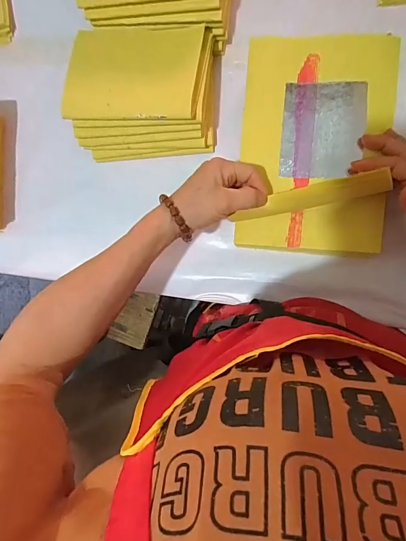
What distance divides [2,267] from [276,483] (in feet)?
1.632

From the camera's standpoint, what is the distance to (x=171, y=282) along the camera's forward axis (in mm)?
456

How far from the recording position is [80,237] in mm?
504

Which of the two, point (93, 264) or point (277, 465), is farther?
point (93, 264)

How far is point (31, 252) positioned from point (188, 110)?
30.3 cm

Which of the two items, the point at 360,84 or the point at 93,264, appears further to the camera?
the point at 360,84

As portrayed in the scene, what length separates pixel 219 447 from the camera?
0.149 metres

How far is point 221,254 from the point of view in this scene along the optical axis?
0.451 meters

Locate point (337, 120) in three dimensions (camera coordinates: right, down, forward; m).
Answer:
(0.146, -0.163, 0.374)

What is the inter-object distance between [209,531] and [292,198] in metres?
0.293

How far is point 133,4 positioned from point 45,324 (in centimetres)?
37.0

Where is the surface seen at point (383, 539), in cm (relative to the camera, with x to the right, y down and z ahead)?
(6.4, 9.5, 12.2)

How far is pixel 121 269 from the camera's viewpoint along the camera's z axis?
31.8cm

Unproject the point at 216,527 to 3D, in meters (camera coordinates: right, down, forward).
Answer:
(0.005, 0.096, 0.128)

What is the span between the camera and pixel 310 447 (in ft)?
0.474

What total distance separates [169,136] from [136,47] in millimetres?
108

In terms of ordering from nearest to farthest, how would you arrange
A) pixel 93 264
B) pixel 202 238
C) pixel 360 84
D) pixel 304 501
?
pixel 304 501 < pixel 93 264 < pixel 360 84 < pixel 202 238

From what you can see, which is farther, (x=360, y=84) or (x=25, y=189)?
(x=25, y=189)

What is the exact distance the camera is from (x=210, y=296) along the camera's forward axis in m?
0.454

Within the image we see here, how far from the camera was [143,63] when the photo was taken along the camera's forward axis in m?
0.396

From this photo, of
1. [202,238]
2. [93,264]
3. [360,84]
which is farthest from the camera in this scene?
[202,238]

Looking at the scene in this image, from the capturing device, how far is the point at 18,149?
0.492 m

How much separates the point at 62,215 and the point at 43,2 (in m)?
0.329
